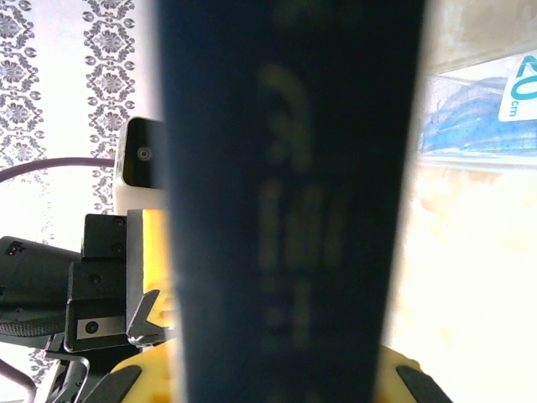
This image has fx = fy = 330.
Need to align with the white sticker: what's my horizontal and vertical correction?
Right 17.5 centimeters, then up 3.9 centimeters.
What's the depth to the white sticker?
22.7 centimeters.
